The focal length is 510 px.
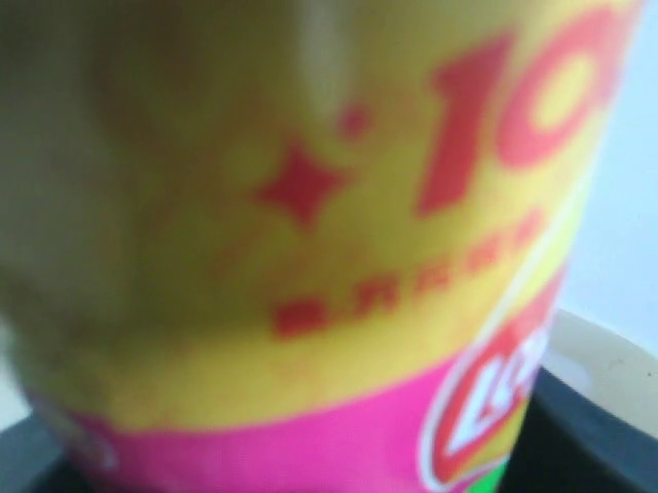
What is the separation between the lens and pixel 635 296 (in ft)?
0.827

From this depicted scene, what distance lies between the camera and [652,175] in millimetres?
235

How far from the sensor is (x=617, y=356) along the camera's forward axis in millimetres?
252

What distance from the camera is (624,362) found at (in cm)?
24.9

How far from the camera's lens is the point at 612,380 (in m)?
0.249

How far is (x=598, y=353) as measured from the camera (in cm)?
25.9

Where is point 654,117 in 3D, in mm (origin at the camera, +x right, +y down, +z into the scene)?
(146, -48, 228)

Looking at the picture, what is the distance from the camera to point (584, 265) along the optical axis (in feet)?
0.870

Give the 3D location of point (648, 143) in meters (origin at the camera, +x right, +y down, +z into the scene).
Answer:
(0.146, -0.037, 0.232)

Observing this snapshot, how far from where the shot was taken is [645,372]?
0.240 metres

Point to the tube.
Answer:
(307, 257)
